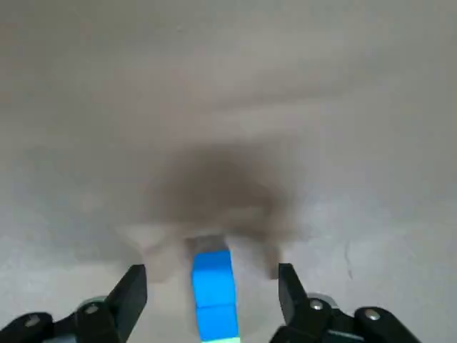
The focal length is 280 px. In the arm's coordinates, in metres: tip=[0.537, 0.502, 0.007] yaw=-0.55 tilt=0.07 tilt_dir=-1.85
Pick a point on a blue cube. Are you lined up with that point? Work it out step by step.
Blue cube: at (212, 285)
Where the gripper would land: (214, 269)
Gap right in the image ~ -0.001 m
Gap up in the image ~ 0.003 m
Image right, in the arm's axes = (cos(yaw), sin(yaw)) = (cos(-0.55), sin(-0.55)) = (0.853, -0.523)
Image up, in the arm's axes = (-sin(yaw), cos(yaw)) = (0.523, 0.853)
Move = gap right * image right + gap up * image up = -0.001 * (0.853, -0.523) + 0.003 * (0.523, 0.853) = (0.001, 0.003) m
Goal = tip + move = (0.537, 0.502) + (0.001, 0.003) = (0.538, 0.505) m
Length of the move = sqrt(0.001**2 + 0.003**2) = 0.003 m
Lined up (within 0.02 m)? 0.003 < 0.02, so yes
